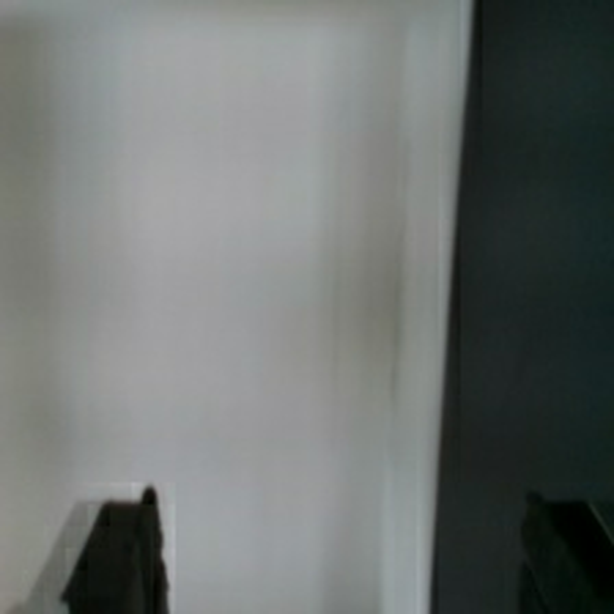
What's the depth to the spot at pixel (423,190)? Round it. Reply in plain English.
The distance from the camera to the spot at pixel (423,190) is 0.20 meters.
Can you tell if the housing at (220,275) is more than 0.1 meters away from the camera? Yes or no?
Yes
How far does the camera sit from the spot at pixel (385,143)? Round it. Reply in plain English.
The distance from the camera to the spot at pixel (385,143) is 0.19 meters.
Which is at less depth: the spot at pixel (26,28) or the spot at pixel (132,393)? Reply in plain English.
The spot at pixel (26,28) and the spot at pixel (132,393) differ in depth, and the closer of them is the spot at pixel (26,28).
